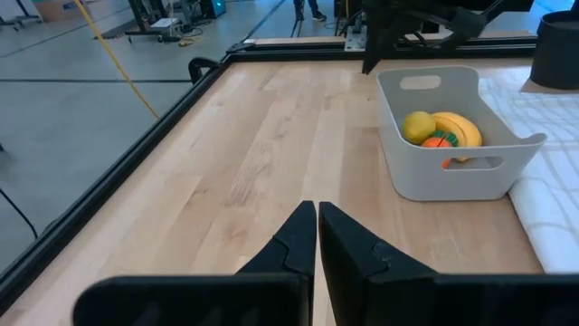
depth at the tupperware near x=452, y=172 = 29.7 cm
the point at x=137, y=73 camera distance = 342.4 cm
depth reading for the point at x=389, y=149 = 37.2 cm
deeper of the point at x=143, y=37 and the point at x=280, y=114 = The point at x=143, y=37
lens-to-point at x=141, y=264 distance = 31.1 cm
farther from viewpoint the point at x=35, y=48 vs the point at x=334, y=78 = The point at x=35, y=48
dist the tupperware near x=452, y=172 to the point at x=143, y=37 = 546.5 cm
